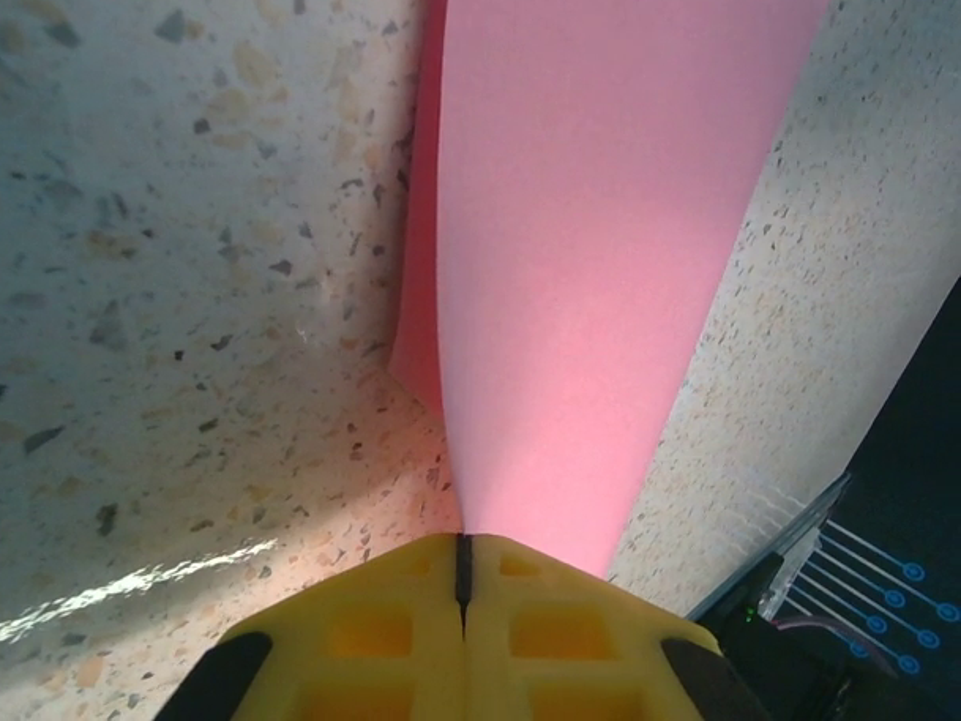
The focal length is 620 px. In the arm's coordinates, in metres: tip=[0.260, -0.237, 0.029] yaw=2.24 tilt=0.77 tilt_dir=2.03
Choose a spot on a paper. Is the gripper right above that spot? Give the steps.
Paper: at (598, 248)
Where the gripper would land: (384, 493)
Offset right in the picture ≈ 0.047 m
Offset up in the picture ≈ 0.032 m
Picture right, in the arm's axes = (cos(yaw), sin(yaw)) = (cos(2.24), sin(2.24)) = (-0.620, 0.784)
Picture up, in the arm's axes = (-sin(yaw), cos(yaw)) = (-0.784, -0.620)
Move = offset right × picture right + offset up × picture up = 0.047 × (-0.620, 0.784) + 0.032 × (-0.784, -0.620) = (-0.054, 0.017) m
New position = tip + move = (0.260, -0.237) + (-0.054, 0.017) = (0.206, -0.220) m
Distance to move = √((-0.054)² + 0.017²) = 0.057 m
Lined up (within 0.02 m)? 0.057 ≥ 0.02, so no
